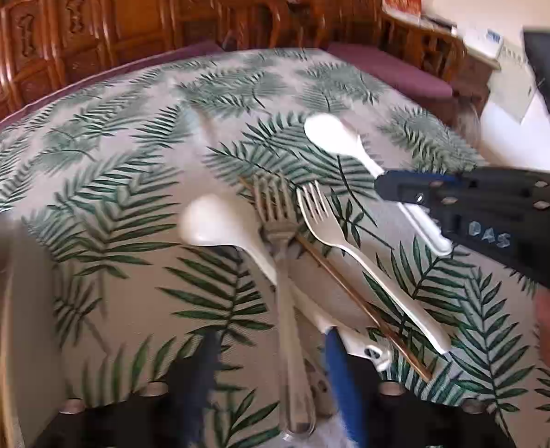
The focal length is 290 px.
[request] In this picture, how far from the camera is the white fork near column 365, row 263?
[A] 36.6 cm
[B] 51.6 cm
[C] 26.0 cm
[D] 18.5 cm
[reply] D
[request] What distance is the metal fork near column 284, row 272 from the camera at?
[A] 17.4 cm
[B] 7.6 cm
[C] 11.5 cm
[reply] A
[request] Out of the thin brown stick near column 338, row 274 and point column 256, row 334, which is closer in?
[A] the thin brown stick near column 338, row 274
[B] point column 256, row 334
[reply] B
